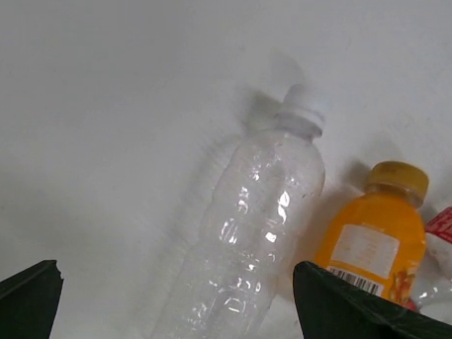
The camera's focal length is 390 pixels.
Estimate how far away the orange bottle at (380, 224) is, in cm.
24.7
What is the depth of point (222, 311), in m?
0.285
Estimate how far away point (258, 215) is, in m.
0.263
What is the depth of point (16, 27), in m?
0.239
